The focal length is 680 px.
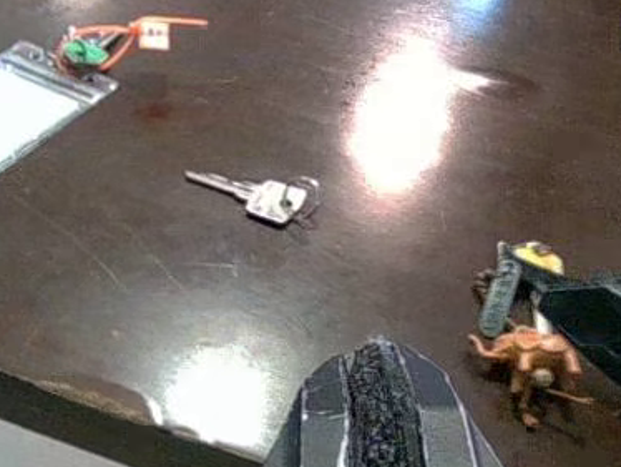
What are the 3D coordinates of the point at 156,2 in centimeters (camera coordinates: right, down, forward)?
(-9.1, -13.6, 41.1)

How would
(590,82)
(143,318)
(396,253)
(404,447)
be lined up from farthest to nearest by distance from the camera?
(590,82) → (396,253) → (143,318) → (404,447)

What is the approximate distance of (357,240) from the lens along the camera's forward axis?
0.282m

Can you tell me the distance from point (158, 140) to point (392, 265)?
12.4 cm

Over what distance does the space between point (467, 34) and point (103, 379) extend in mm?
323

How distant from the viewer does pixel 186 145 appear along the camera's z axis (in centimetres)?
31.4

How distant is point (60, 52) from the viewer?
1.151ft

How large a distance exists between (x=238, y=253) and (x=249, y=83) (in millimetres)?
125

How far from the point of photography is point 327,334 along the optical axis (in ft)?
0.797

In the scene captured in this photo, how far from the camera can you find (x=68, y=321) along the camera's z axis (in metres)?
0.232

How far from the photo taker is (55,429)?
0.227 metres

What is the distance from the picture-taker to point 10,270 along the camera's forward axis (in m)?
0.245

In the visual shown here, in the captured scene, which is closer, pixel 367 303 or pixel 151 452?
pixel 151 452

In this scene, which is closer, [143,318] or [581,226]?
[143,318]

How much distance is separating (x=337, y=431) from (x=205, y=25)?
35.1 cm

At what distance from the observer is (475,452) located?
77 millimetres

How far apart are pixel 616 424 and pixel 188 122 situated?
0.739ft

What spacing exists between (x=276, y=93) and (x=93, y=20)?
0.390 ft

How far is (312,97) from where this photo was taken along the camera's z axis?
35.8 centimetres

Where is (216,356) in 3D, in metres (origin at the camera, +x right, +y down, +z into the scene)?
(-0.032, 0.043, 0.230)

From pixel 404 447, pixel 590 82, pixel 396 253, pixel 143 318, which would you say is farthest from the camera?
pixel 590 82

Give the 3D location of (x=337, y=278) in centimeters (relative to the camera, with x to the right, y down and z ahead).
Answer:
(1.1, 1.8, 26.5)

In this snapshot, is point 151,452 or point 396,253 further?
point 396,253
